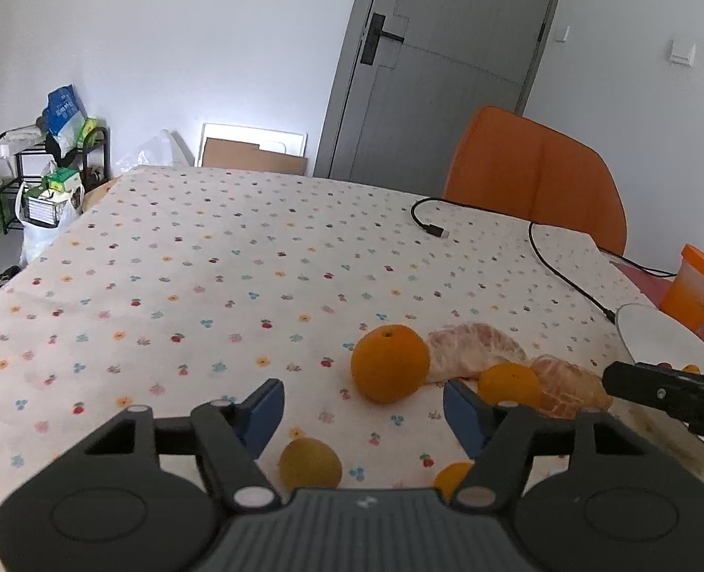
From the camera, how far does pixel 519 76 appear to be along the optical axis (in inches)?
56.97

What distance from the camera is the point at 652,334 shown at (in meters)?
0.296

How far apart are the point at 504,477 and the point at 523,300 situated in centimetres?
29.6

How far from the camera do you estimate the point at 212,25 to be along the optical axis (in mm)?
1207

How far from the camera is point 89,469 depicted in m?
0.057

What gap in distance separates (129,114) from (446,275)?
1658mm

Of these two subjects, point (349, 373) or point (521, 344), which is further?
point (521, 344)

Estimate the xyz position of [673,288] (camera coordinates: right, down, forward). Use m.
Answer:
(0.475, -0.001, 0.415)

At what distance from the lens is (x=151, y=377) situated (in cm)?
17.6

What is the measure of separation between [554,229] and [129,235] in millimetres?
565

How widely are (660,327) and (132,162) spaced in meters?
1.646

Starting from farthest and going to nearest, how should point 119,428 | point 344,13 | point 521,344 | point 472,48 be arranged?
point 472,48 > point 344,13 > point 521,344 > point 119,428

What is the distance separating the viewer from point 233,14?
119.4cm

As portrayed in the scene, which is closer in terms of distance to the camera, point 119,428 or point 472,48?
point 119,428

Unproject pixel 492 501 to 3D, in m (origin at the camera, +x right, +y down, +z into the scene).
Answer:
(0.024, 0.038, 0.056)

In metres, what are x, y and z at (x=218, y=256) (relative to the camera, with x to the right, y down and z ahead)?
(-0.104, -0.023, 0.281)

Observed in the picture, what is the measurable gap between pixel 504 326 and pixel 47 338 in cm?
32.3

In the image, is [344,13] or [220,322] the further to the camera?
[344,13]

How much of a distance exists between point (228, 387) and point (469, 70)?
169.6cm

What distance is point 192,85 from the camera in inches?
52.79

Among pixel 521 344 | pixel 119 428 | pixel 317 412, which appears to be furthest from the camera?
pixel 521 344

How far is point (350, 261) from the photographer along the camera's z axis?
31.3cm

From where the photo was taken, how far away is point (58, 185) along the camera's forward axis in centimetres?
110.8
